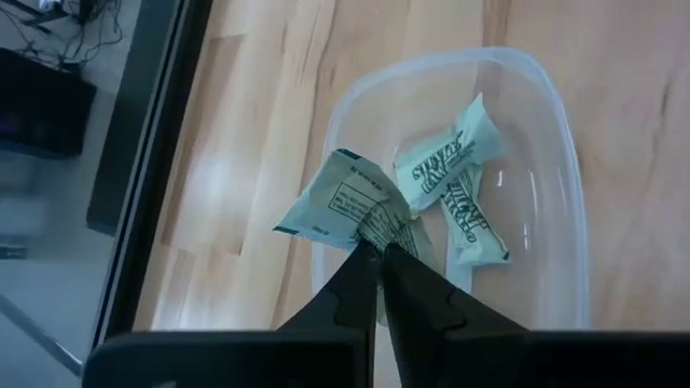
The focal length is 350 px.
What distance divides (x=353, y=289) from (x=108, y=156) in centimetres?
227.8

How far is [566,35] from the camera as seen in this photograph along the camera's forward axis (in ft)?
0.526

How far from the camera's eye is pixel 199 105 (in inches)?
10.93

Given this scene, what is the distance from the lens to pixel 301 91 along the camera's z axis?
0.757 feet

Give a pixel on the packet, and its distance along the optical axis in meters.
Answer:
[374,229], 0.103 meters

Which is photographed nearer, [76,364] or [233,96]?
[233,96]

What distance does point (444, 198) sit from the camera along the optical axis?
0.533ft

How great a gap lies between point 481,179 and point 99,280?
2147 millimetres

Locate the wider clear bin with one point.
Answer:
(544, 129)

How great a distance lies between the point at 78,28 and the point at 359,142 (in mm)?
3000

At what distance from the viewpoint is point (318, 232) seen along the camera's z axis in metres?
0.100

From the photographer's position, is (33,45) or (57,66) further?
(33,45)

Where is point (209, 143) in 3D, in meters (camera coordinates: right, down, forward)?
(-0.105, -0.041, 0.265)

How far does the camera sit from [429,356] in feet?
0.207

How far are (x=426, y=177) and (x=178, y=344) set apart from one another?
14.5cm

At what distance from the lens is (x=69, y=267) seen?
195.0cm

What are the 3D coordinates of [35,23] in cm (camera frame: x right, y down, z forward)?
(-220.5, -122.7, 243.9)

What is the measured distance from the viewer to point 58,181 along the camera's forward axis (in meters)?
2.152

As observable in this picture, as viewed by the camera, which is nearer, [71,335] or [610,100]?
[610,100]
